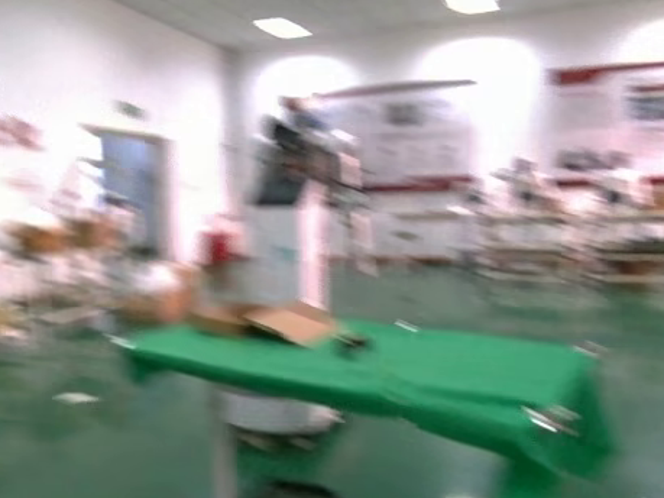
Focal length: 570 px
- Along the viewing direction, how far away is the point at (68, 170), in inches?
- 233.8 in
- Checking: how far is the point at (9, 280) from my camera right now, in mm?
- 4907 mm
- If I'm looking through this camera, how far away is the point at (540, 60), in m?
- 6.379 m
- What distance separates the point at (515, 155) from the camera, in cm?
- 650.8 cm
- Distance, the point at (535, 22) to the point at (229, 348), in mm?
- 6134 mm
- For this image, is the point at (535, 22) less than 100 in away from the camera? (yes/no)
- no
